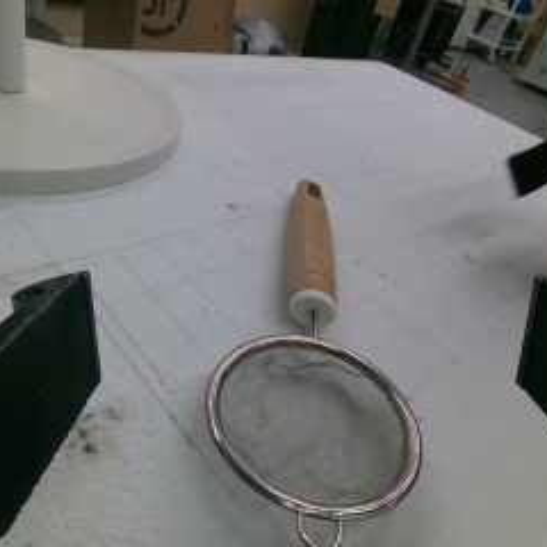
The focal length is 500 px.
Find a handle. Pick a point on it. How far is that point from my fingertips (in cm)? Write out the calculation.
Where the fingertips would meet: pixel (302, 306), depth: about 11.4 cm
Handle: pixel (313, 245), depth: about 23.1 cm
Ahead = object depth - fingertip depth = 23.1 - 11.4 = 11.7 cm
Right of the fingertips: about 1.5 cm
Down from the fingertips: about -2.1 cm
Distance = sqrt(ahead^2 + right^2 + down^2) = sqrt(11.7^2 + 1.5^2 + (-2.1)^2) = 12.0 cm
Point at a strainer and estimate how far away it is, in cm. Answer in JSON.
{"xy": [313, 429], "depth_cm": 17.2}
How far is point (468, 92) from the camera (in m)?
3.629
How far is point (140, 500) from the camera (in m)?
0.138
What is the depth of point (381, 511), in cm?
13.3
